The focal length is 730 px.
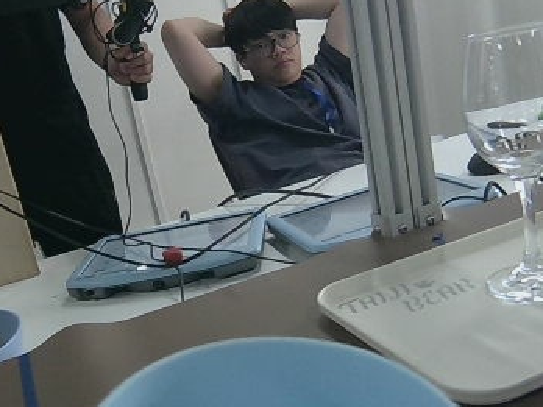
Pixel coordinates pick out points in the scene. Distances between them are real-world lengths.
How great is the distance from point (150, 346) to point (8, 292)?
64.1cm

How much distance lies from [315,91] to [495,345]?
60.23 inches

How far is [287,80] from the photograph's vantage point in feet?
6.573

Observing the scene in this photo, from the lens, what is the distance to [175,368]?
0.210m

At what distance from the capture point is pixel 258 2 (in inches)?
78.60

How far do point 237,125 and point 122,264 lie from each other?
93.7cm

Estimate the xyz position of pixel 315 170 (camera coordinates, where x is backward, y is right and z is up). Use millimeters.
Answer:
(-1804, 109, 80)

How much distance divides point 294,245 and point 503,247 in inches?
16.51

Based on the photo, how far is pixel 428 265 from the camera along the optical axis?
2.141 feet

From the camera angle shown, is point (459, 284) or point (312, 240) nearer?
point (459, 284)

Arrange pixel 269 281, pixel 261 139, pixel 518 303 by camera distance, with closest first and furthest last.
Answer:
pixel 518 303
pixel 269 281
pixel 261 139

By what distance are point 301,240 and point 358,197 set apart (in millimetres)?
204

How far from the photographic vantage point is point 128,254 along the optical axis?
3.684 ft

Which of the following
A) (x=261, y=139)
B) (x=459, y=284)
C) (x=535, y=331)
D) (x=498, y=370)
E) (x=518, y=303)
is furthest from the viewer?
(x=261, y=139)

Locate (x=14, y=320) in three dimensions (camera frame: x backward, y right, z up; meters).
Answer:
(-0.753, -0.273, -0.124)

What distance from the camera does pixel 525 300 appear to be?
0.556 meters

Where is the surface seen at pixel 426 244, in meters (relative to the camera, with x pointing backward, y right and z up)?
(-0.703, 0.147, -0.039)

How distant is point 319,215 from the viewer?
3.710ft

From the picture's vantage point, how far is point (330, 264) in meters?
0.709

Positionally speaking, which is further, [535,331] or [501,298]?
[501,298]

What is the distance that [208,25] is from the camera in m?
2.038

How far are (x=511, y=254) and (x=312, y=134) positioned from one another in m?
1.279
